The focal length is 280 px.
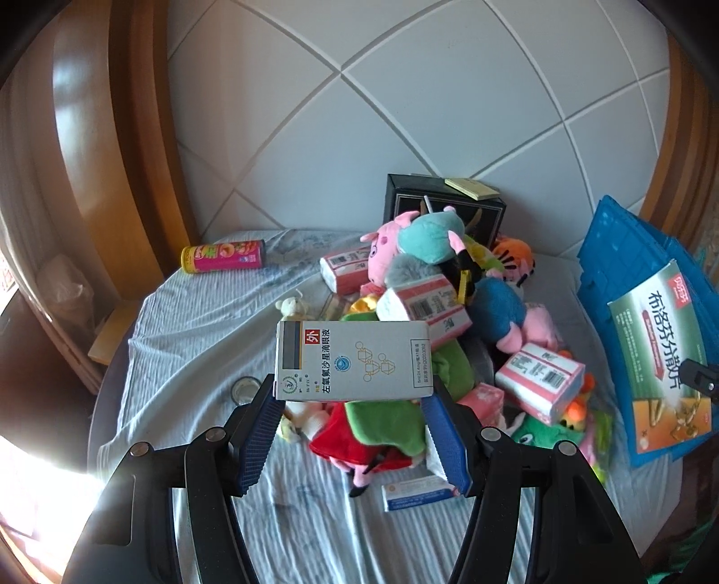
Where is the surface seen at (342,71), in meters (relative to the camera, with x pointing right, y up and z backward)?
(-0.027, 0.544, -0.465)

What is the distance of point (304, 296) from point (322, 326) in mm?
462

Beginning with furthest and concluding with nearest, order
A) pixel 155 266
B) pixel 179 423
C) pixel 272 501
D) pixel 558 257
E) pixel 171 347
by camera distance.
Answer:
pixel 558 257
pixel 155 266
pixel 171 347
pixel 179 423
pixel 272 501

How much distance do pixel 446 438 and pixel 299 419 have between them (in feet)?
0.995

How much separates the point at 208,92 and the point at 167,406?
28.80 inches

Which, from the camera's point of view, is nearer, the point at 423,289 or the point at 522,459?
the point at 522,459

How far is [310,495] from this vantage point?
1.019 feet

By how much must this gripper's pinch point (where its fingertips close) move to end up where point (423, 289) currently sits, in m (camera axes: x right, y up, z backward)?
(0.091, 0.059, -0.223)

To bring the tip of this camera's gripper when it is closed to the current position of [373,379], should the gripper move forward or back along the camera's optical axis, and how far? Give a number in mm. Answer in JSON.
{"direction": "back", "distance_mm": 31}

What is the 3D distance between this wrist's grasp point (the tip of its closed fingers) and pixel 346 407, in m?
0.182

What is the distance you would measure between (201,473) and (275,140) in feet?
2.409

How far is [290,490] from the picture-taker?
313 millimetres

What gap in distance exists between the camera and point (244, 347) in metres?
0.476

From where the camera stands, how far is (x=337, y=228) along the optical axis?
783 millimetres

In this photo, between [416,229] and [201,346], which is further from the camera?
[201,346]

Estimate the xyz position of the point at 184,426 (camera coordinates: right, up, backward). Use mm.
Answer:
(-278, -193, -361)

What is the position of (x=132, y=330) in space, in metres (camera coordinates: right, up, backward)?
(-0.507, -0.052, -0.483)

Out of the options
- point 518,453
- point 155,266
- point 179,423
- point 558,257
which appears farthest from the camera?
point 558,257

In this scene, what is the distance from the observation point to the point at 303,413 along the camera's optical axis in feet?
1.150

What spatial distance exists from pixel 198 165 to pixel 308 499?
833 mm

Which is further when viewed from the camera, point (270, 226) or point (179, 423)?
point (270, 226)

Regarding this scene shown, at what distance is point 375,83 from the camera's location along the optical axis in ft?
1.591

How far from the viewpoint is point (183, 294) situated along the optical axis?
571mm

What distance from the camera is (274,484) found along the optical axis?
1.037ft

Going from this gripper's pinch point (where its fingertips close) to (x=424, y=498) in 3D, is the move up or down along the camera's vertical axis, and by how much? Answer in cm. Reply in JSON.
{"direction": "down", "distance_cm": 21.5}

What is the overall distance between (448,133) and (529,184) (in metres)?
0.284

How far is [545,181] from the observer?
0.604 meters
